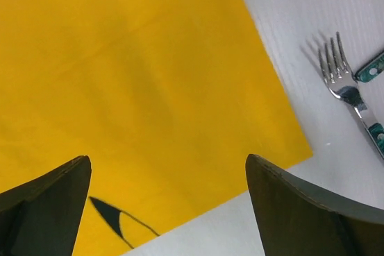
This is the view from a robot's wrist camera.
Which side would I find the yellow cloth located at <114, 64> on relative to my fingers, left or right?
left
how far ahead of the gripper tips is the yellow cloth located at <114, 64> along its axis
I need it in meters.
0.114 meters
